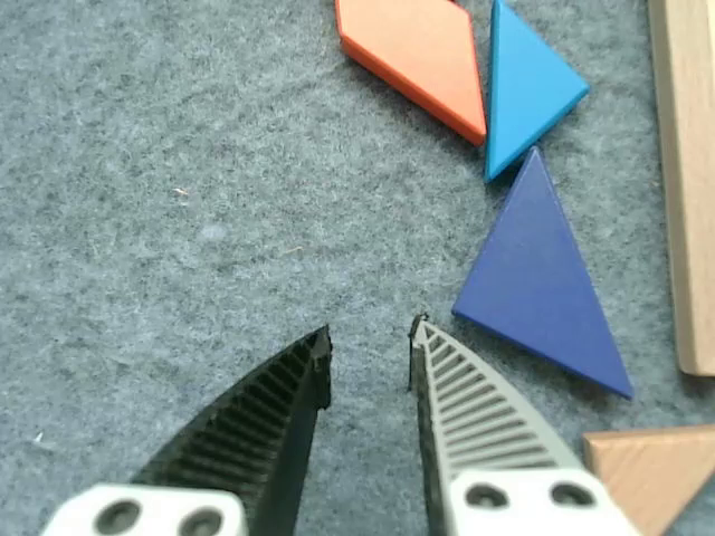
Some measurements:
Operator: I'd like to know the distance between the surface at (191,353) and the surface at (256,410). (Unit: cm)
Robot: Roughly 5.5 centimeters
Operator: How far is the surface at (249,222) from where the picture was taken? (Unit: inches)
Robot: Roughly 5.7 inches
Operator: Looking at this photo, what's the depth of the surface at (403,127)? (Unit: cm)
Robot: Roughly 14.3 centimeters
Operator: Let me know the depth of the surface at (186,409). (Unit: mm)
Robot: Roughly 143 millimeters
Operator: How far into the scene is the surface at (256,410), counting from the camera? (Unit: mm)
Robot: Roughly 97 millimeters
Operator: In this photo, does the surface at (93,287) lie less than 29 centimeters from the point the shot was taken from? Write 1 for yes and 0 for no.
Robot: 1
